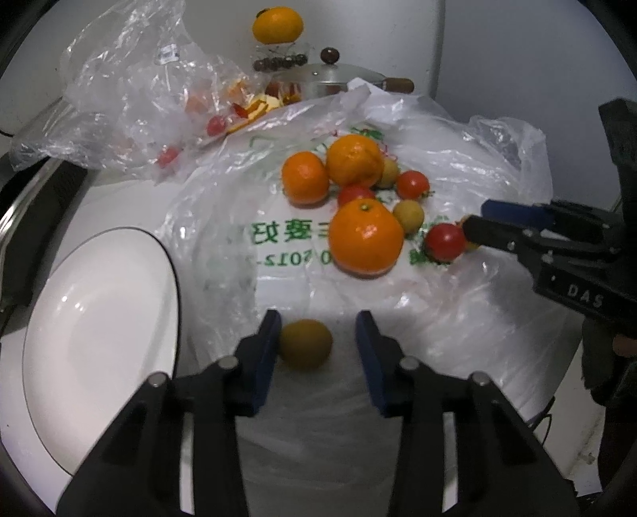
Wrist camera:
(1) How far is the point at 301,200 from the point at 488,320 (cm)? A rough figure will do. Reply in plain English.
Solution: As the crow flies, the point at 301,200 to the point at 488,320 is 15 centimeters.
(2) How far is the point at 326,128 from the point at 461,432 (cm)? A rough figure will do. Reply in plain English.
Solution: As the crow flies, the point at 326,128 to the point at 461,432 is 20 centimeters.
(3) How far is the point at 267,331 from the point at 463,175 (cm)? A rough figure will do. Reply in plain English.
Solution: As the crow flies, the point at 267,331 to the point at 463,175 is 21 centimeters.
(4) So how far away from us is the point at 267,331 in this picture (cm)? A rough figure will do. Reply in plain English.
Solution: The point at 267,331 sits 10 centimeters from the camera.
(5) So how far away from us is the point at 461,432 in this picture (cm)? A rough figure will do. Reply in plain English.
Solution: In camera coordinates, the point at 461,432 has a depth of 5 centimeters.
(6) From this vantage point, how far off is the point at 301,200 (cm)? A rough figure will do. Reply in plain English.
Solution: The camera's distance to the point at 301,200 comes out to 17 centimeters.
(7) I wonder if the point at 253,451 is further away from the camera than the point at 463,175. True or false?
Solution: False
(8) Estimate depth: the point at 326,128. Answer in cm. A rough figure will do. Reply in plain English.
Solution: From the look of it, the point at 326,128 is 18 centimeters from the camera.
